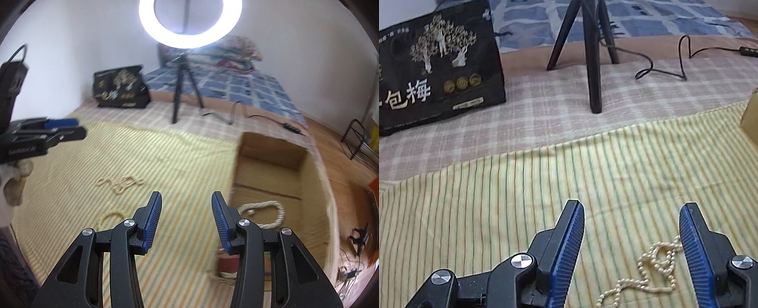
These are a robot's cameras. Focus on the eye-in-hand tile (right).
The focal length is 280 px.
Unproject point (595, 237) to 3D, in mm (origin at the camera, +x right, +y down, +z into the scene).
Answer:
(22, 76, 246)

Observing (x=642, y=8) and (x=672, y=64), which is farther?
(x=642, y=8)

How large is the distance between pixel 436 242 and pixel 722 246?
25.9cm

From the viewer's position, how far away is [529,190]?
0.286 meters

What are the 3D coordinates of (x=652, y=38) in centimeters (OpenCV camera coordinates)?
(16.5, -23.7, 51.3)

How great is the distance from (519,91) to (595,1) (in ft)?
0.565

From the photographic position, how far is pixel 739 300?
0.058 metres

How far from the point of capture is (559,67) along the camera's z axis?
1.486 feet

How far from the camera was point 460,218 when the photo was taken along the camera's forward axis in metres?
0.266

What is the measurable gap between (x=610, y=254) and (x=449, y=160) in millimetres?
218

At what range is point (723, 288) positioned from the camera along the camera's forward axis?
6.3 centimetres

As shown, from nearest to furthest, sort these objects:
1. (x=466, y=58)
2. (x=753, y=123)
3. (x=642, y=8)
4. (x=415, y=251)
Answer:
(x=415, y=251) < (x=753, y=123) < (x=466, y=58) < (x=642, y=8)

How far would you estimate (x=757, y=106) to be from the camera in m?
0.275

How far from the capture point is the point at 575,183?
28.7 cm

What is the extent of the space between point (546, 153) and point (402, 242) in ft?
0.641

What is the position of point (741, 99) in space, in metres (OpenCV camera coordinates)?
(0.272, -0.087, 0.371)

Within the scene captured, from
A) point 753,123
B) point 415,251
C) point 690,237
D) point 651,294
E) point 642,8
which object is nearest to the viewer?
point 690,237

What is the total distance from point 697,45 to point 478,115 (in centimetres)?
44.2

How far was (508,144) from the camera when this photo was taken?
1.091 feet

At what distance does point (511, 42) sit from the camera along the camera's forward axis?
21.66 inches

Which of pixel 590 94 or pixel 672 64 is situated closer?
pixel 590 94

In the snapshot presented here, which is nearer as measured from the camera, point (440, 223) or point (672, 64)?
point (440, 223)

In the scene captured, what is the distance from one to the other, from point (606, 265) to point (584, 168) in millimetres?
111
